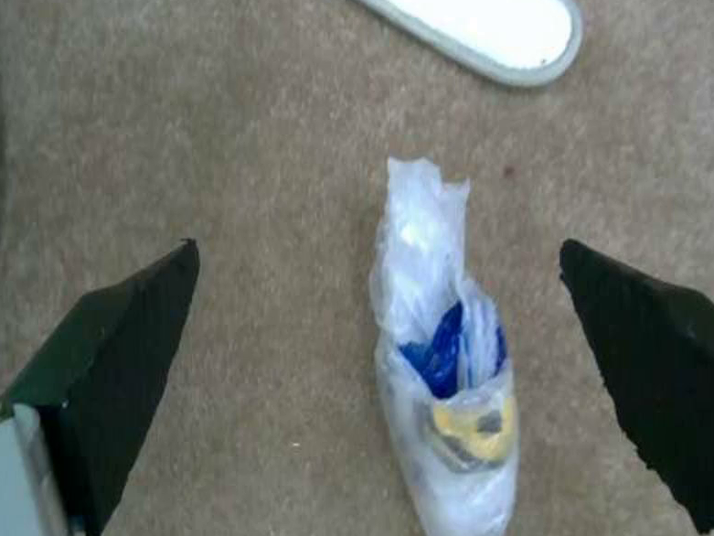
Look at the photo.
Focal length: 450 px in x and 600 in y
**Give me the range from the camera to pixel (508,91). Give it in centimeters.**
35.5 cm

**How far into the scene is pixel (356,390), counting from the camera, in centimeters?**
29.1 cm

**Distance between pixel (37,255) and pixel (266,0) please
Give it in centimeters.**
22.7 cm

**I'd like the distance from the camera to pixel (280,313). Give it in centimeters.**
30.2 cm

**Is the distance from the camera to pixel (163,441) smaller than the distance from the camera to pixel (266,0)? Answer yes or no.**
yes

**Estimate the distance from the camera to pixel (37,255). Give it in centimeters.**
29.5 cm

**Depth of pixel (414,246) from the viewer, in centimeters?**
24.9 cm

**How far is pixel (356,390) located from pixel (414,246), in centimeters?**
8.7 cm

